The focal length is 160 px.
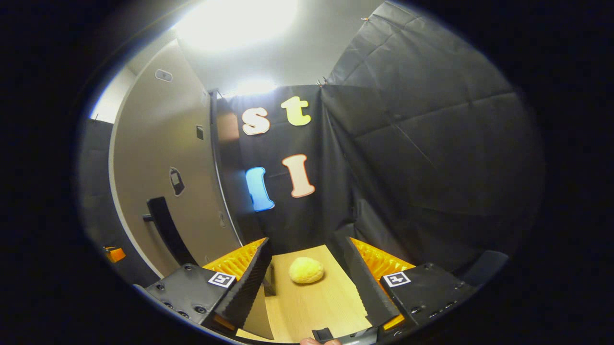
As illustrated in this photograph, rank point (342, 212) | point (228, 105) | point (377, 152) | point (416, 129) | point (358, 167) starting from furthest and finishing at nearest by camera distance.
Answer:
point (342, 212) → point (358, 167) → point (377, 152) → point (228, 105) → point (416, 129)

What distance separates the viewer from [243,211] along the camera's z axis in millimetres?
510

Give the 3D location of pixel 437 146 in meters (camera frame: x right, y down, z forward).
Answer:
(0.382, -0.098, 0.322)

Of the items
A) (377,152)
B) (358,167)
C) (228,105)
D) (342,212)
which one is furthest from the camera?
(342,212)

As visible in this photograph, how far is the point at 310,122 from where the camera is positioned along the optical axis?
40.74 inches

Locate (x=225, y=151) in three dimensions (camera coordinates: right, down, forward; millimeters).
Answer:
(-267, -91, 441)

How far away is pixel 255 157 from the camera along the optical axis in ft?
3.062

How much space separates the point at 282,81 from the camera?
1026 millimetres

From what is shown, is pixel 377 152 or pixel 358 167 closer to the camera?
pixel 377 152

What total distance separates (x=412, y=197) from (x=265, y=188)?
81.1 cm

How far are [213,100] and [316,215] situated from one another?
959mm

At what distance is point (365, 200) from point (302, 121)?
2.435ft

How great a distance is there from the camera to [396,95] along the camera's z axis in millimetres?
400

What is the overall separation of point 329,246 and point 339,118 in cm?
103.5

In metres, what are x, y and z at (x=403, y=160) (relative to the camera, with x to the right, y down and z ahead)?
(0.355, -0.067, 0.483)

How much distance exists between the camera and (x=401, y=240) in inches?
23.06

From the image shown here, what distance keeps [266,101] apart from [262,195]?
0.762 meters

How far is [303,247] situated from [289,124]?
100.4 centimetres

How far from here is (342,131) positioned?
35.51 inches

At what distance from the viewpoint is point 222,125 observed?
1.392 feet

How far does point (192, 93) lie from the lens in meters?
0.237

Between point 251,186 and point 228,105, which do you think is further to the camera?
point 251,186

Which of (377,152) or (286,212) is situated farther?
(286,212)
